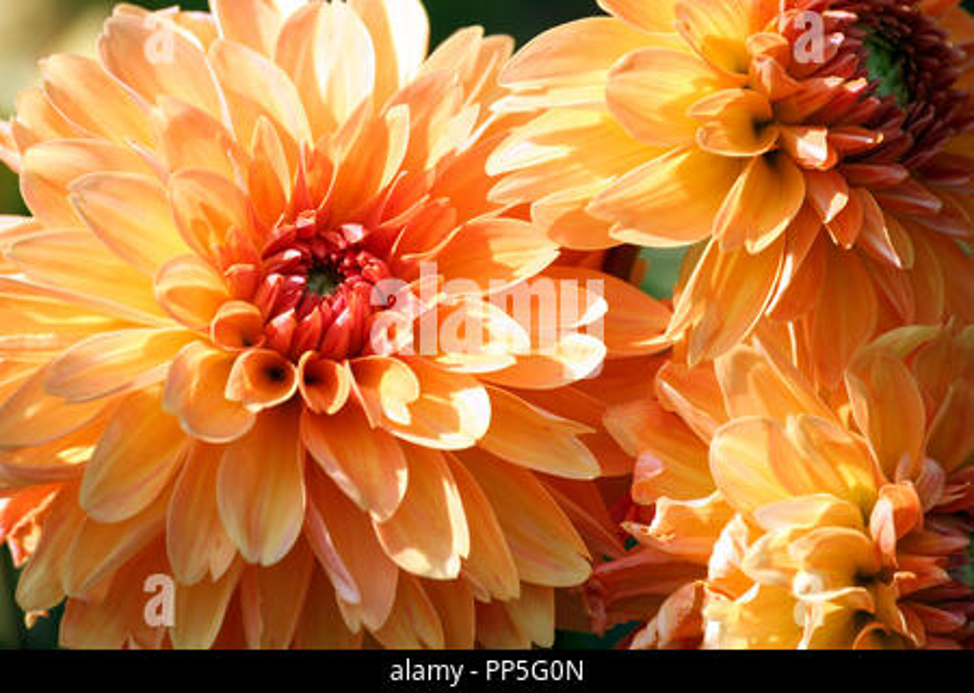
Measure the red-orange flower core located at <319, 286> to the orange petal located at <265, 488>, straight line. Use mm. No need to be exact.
35 mm
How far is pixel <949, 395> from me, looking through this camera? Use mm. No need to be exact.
289 mm
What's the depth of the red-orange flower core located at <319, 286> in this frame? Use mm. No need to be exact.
296 mm
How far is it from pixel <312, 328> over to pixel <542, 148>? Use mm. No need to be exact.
44 mm
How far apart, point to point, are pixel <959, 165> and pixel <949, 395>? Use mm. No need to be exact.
38 mm
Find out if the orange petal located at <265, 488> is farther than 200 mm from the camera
yes
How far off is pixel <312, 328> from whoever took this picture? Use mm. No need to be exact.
289 mm
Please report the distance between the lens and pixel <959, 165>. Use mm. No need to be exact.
301 mm
